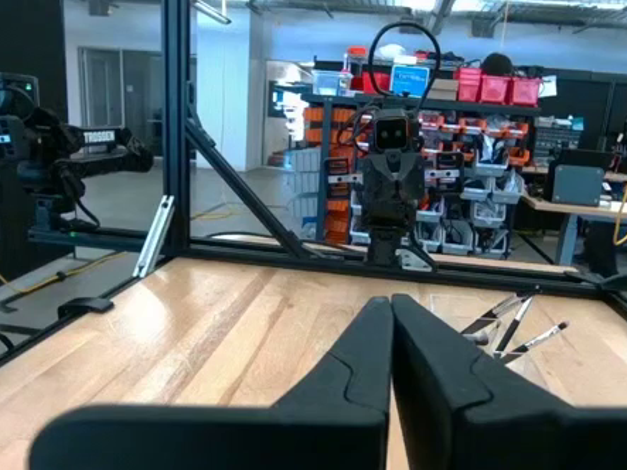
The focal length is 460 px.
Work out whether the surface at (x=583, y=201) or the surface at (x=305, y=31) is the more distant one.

The surface at (x=305, y=31)

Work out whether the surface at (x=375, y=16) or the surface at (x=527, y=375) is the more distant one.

The surface at (x=375, y=16)

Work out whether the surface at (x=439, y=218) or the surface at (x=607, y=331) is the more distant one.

The surface at (x=439, y=218)

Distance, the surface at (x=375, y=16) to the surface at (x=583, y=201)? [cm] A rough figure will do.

351 centimeters

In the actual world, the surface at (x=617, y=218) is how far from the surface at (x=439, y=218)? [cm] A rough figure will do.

77 centimeters

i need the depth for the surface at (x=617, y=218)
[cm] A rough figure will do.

190 centimeters

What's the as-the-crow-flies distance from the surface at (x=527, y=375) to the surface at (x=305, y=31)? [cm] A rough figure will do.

497 centimeters

